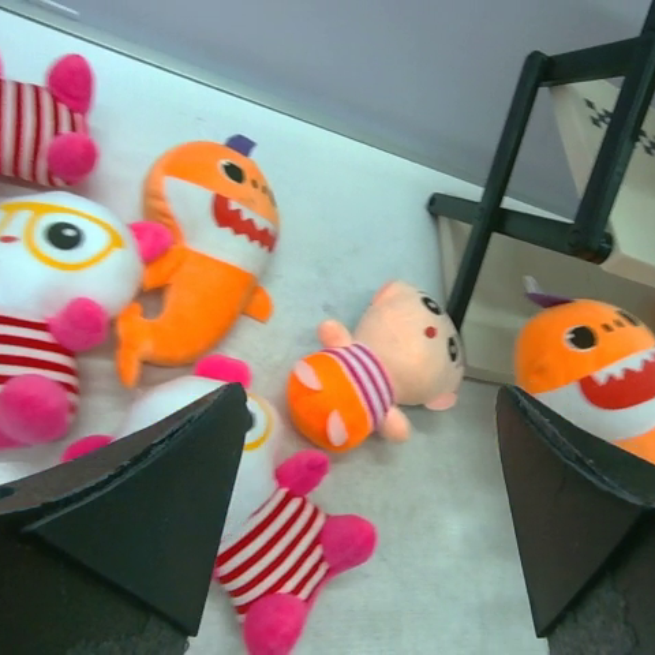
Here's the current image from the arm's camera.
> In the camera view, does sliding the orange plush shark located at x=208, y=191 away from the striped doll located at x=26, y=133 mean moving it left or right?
right
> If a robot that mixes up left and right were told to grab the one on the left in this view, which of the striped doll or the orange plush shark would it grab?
the orange plush shark
